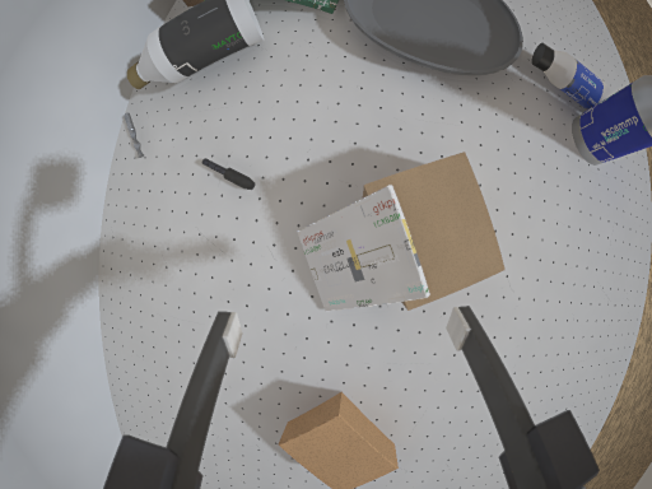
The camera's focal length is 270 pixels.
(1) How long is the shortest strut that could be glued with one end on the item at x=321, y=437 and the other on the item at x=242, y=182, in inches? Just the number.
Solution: 7.4
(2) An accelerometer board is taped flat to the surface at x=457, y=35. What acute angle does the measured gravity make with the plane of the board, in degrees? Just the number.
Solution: 90
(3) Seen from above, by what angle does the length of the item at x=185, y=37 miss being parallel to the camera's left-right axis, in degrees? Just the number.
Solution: 18
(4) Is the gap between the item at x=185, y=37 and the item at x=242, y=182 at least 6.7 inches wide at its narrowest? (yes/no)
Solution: No
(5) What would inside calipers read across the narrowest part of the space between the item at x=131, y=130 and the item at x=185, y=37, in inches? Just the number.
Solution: 1.6
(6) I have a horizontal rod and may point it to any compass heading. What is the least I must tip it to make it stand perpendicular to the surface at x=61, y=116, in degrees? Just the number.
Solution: 0
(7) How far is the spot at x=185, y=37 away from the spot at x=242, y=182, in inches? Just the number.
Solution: 6.0
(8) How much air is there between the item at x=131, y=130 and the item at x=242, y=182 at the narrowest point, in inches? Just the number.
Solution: 3.4
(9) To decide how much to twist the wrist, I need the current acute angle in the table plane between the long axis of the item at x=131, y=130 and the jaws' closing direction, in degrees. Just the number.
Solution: 56
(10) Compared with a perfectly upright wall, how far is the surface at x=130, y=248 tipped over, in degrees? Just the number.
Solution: 90
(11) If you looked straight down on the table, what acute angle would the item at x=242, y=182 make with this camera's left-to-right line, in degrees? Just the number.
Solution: 29
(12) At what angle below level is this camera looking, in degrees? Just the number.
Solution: 83
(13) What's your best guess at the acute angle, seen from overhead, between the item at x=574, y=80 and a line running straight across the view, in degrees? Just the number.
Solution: 21
